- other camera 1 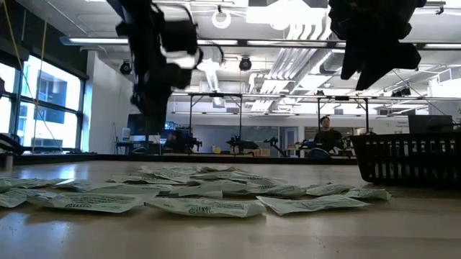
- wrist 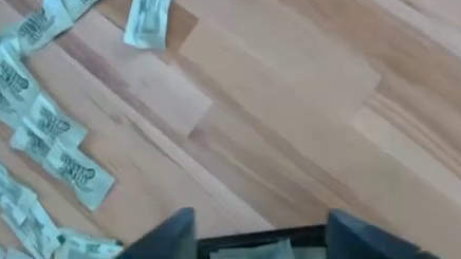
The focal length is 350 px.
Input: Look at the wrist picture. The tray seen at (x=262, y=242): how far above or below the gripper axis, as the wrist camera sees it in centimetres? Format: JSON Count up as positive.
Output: {"up_cm": -7.6}
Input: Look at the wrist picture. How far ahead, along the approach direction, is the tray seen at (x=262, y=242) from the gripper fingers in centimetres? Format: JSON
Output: {"answer_cm": 10.2}
